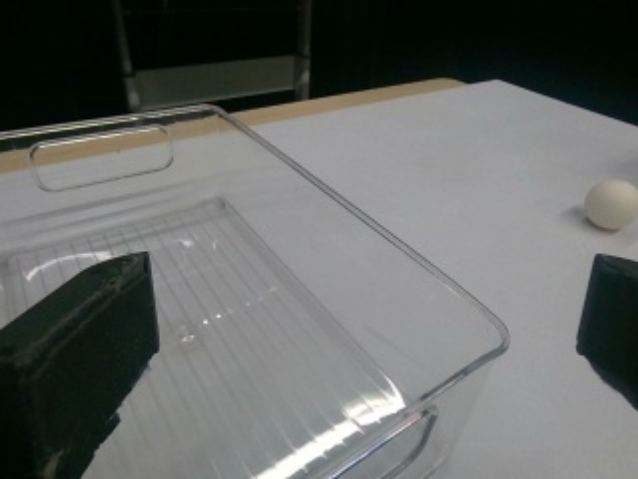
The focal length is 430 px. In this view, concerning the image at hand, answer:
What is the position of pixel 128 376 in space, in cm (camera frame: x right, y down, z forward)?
(-3.5, 2.5, 7.9)

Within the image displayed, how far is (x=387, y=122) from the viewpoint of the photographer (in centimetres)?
54.4

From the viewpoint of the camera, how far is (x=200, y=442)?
19.6 cm

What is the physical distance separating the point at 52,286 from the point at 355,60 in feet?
6.466

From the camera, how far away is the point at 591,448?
203mm

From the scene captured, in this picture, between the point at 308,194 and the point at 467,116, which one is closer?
the point at 308,194

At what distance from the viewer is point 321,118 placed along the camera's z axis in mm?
540

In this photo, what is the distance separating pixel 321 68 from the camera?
220.4 centimetres

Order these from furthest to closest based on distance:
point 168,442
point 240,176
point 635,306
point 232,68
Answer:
1. point 232,68
2. point 240,176
3. point 168,442
4. point 635,306

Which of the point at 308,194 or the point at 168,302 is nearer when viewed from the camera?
the point at 308,194

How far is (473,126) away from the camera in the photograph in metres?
0.547

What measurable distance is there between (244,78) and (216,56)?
158mm

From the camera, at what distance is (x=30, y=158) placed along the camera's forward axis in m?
0.270

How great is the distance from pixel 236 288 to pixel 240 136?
10.1 centimetres

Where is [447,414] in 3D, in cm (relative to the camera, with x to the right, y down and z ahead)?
(4.5, 6.1, 15.1)

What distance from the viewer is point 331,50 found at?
2.107 m

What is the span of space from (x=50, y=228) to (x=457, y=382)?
11.80 inches
